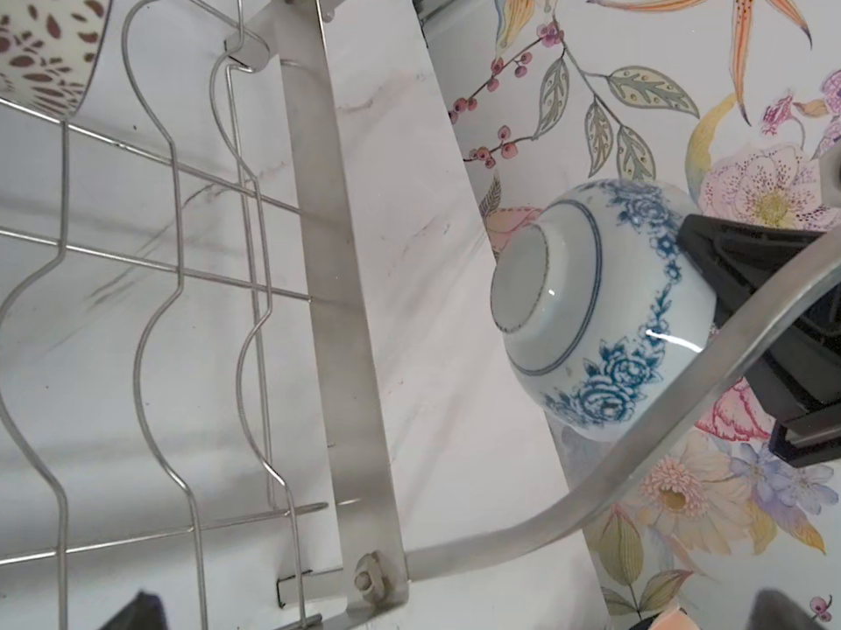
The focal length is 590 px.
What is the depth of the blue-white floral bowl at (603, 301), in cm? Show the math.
True size ~ 8.4 cm
Edges: (518, 378), (676, 240)
Apparent size = sqrt((676 - 518)**2 + (378 - 240)**2) = 210 px
Depth = focal length * true size / apparent size = 590 * 8.4 / 210 = 23.6 cm
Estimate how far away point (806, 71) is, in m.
0.491
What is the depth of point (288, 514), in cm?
26.0
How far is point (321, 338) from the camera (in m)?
0.251
